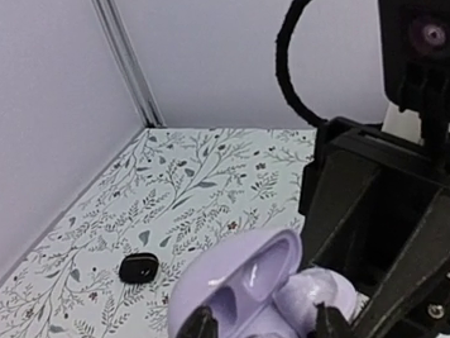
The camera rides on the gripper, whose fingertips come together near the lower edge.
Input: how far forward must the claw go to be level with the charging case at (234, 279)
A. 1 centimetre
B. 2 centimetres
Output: A. 1 centimetre
